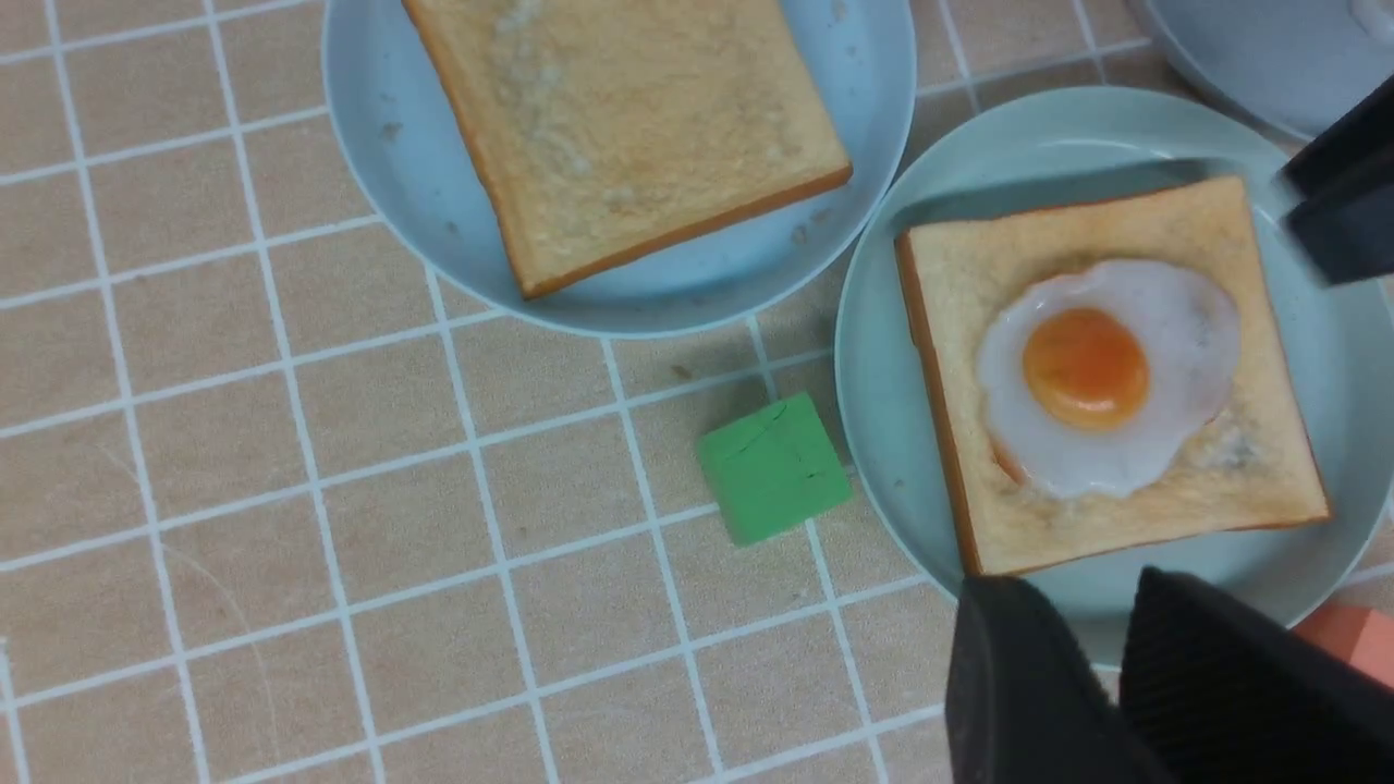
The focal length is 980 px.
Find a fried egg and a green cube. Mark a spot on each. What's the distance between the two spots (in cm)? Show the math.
Fried egg: at (1111, 350), depth ≈ 30.7 cm
Green cube: at (771, 466), depth ≈ 28.5 cm
Offset across the image ≈ 11.2 cm
Depth offset = 30.7 - 28.5 = 2.2 cm
Distance = √(offset across the image² + depth offset²) = √(11.2² + 2.2²) = 11.4 cm
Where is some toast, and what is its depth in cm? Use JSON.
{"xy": [646, 123], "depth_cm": 31.4}
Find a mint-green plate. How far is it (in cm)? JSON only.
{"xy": [1072, 145], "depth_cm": 33.8}
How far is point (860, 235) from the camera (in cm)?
31.2
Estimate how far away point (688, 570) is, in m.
0.311
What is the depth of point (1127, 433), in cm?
30.7
